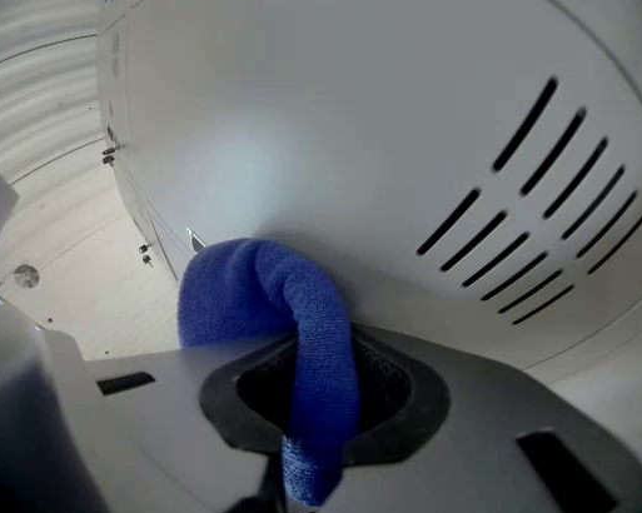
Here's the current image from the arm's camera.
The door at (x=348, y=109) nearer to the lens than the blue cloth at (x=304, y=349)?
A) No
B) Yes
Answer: B
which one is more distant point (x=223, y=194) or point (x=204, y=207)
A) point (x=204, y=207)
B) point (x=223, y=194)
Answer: A
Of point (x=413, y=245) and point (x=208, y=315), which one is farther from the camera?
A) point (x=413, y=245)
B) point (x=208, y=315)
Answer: B
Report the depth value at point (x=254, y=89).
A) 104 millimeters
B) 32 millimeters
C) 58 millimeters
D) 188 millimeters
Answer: C
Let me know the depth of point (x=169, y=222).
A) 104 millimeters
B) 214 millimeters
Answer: B
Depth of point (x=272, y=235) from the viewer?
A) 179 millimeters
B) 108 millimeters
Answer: B
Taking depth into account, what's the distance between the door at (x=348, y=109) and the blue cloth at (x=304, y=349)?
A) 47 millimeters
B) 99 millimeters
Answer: B
